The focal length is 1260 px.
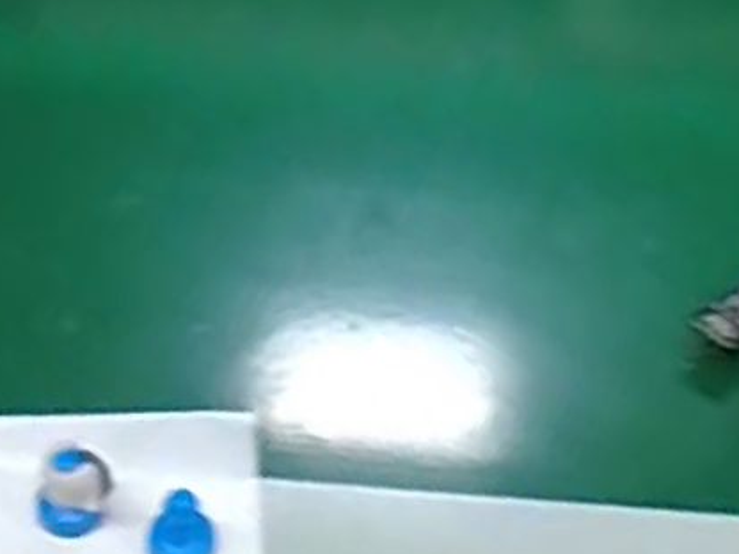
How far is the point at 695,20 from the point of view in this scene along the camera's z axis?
76.7 centimetres

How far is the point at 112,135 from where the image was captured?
89.8 centimetres

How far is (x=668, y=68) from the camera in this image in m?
0.790

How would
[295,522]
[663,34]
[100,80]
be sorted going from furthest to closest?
[100,80] > [663,34] > [295,522]

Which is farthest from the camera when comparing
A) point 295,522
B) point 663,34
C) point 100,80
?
point 100,80

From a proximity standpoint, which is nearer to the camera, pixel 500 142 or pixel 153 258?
pixel 500 142

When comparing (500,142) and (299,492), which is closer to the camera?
(299,492)

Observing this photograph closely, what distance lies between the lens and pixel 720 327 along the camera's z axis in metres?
0.416

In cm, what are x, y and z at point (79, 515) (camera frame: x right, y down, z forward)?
(-8.1, 6.6, 34.8)

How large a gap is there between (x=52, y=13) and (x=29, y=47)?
2.8cm

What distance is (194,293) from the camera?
37.48 inches

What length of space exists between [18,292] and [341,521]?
0.596m

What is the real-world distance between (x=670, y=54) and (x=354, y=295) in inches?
11.83

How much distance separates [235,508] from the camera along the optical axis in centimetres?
35.7

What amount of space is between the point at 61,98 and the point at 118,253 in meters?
0.137

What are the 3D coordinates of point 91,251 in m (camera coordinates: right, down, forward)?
(-0.207, -0.019, 0.932)

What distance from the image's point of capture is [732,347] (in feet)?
1.363

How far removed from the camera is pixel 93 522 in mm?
349

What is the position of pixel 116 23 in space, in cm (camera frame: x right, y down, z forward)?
(-17.0, -17.0, 84.2)

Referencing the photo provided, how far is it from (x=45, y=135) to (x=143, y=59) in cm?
8.7

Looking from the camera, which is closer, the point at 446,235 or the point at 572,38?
the point at 572,38

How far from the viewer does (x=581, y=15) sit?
0.775 m
